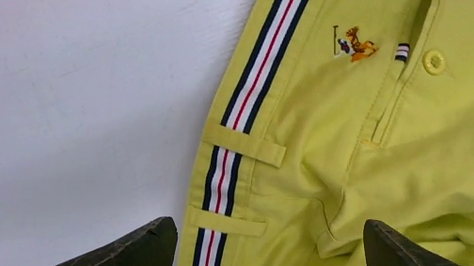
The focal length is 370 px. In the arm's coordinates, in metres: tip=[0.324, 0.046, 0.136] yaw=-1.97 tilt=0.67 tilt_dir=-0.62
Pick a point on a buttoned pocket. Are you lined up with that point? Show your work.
Buttoned pocket: at (434, 60)
Spot straight below the gripper: (250, 182)
Gap right in the image ≈ 0.119 m
Gap up in the image ≈ 0.075 m
Image right, in the arm's axes = (cos(yaw), sin(yaw)) = (cos(-1.97), sin(-1.97)) = (-0.389, -0.921)
Image up, in the arm's axes = (-sin(yaw), cos(yaw)) = (0.921, -0.389)
Move = gap right · image right + gap up · image up = 0.119 · (-0.389, -0.921) + 0.075 · (0.921, -0.389) = (0.023, -0.139) m
Goal = tip + move = (0.324, 0.046) + (0.023, -0.139) = (0.347, -0.093) m
Length of the move = √(0.023² + (-0.139)²) = 0.141 m
Lined up (within 0.02 m)? 0.141 ≥ 0.02, so no
